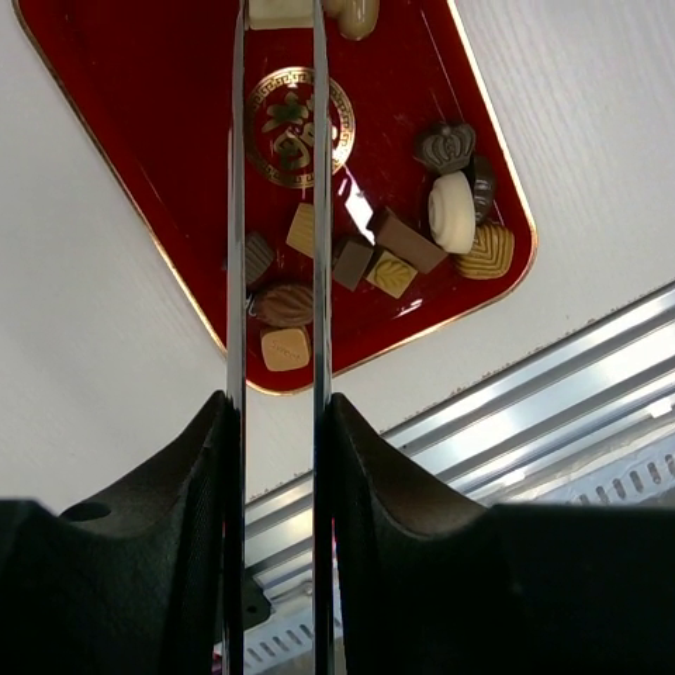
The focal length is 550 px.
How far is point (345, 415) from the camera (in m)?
0.12
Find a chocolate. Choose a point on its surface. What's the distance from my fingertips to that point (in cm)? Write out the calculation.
Where the fingertips would meet: pixel (278, 408), depth ~ 14.9 cm
Chocolate: pixel (397, 238), depth ~ 26.5 cm
Forward = object depth - fingertip depth = 26.5 - 14.9 = 11.6 cm
Right of the fingertips ~ 5.4 cm
Down from the fingertips ~ -6.7 cm
Straight-line distance = sqrt(forward**2 + right**2 + down**2) = sqrt(11.6**2 + 5.4**2 + (-6.7)**2) = 14.4 cm
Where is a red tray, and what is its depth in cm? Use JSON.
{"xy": [141, 69], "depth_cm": 25.6}
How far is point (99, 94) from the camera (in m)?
0.26
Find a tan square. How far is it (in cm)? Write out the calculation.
Location: (391, 273)
Opposite edges: (375, 264), (408, 285)
Apparent size = sqrt((408 - 375)**2 + (285 - 264)**2) = 39 px
Real size ~ 2.0 cm
Distance from the camera = focal length * real size / apparent size = 550 * 2.0 / 39 = 28.2 cm
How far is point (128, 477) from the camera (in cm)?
9.0
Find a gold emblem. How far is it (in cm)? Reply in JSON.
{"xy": [281, 99], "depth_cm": 26.0}
